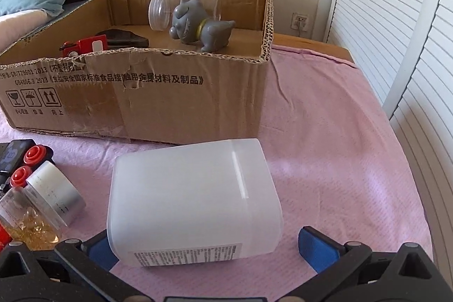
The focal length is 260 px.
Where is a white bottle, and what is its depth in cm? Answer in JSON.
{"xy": [195, 203], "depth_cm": 10.5}
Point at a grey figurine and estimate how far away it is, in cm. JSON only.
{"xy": [191, 24], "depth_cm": 25.1}
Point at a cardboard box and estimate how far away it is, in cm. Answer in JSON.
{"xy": [168, 92], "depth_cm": 15.7}
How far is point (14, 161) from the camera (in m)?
0.152
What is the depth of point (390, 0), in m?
0.478
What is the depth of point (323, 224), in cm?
15.6
